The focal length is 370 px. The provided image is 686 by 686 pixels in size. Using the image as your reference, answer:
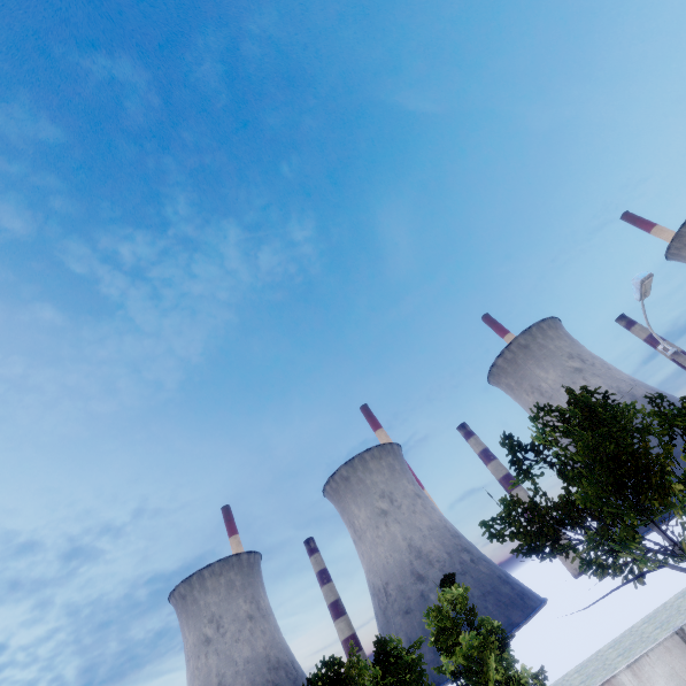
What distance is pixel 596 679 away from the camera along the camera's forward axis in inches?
898

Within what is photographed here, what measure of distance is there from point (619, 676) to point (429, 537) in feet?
259

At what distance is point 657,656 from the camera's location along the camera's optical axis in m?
9.17

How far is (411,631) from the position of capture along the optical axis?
68629 millimetres

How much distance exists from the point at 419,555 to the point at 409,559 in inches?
89.9

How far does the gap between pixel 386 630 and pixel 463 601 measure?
247 feet

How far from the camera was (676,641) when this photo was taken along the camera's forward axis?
9170mm

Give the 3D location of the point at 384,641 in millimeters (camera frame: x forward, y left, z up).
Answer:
(16136, -1831, -13084)

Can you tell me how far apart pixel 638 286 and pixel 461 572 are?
80.4m

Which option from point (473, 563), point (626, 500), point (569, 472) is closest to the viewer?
point (626, 500)

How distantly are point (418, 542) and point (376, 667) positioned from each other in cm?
7155

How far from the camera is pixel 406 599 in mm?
72670

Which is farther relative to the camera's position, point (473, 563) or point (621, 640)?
point (473, 563)

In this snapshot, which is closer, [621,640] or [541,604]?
[621,640]

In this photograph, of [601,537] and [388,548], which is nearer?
[601,537]

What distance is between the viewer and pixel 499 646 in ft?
47.8

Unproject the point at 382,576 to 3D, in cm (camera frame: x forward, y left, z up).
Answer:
(7851, -843, -4983)

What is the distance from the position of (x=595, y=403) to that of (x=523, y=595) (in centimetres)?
7770

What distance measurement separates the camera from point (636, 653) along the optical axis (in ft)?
73.8

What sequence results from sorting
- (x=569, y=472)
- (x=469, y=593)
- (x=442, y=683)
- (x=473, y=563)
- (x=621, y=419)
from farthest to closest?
(x=473, y=563)
(x=469, y=593)
(x=442, y=683)
(x=569, y=472)
(x=621, y=419)

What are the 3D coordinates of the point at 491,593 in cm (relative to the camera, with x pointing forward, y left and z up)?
(6944, -2805, -4742)

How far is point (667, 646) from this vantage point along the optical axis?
9189mm

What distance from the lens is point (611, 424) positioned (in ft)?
45.7
